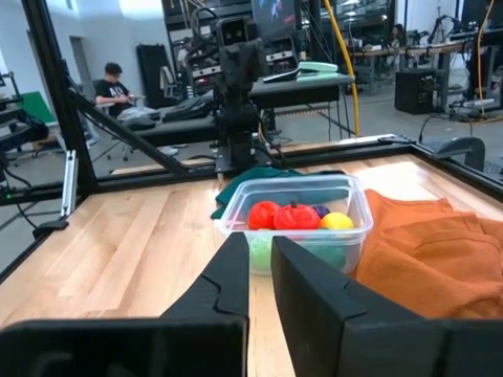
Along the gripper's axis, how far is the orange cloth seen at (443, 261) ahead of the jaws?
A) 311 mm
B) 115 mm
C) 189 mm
C
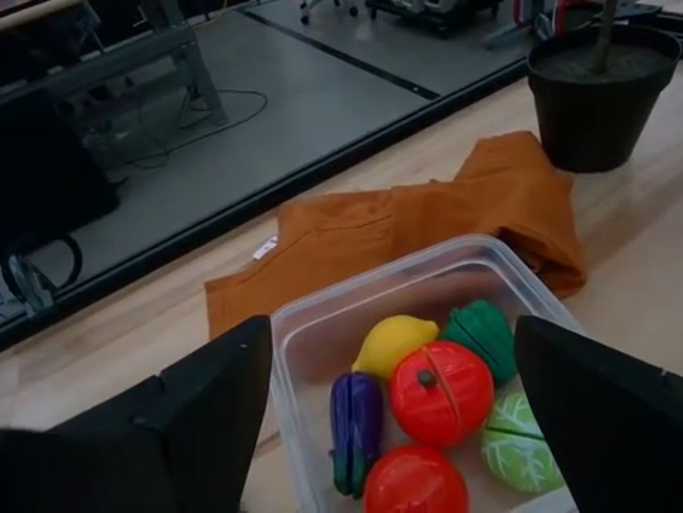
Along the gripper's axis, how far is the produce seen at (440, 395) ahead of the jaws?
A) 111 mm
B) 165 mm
A
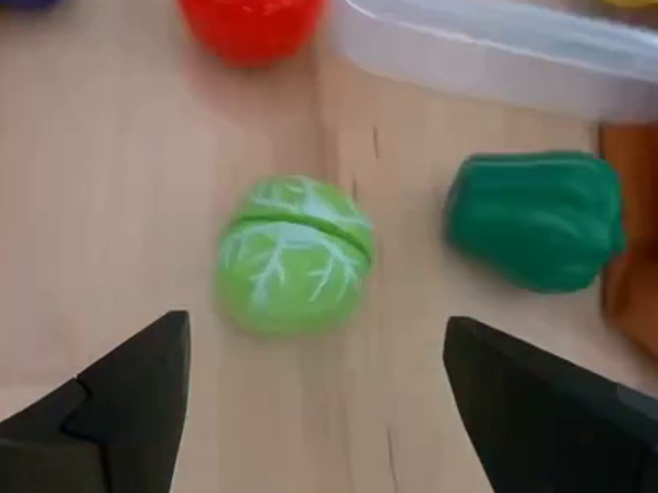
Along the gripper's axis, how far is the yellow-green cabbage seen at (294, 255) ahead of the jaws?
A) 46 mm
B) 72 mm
A
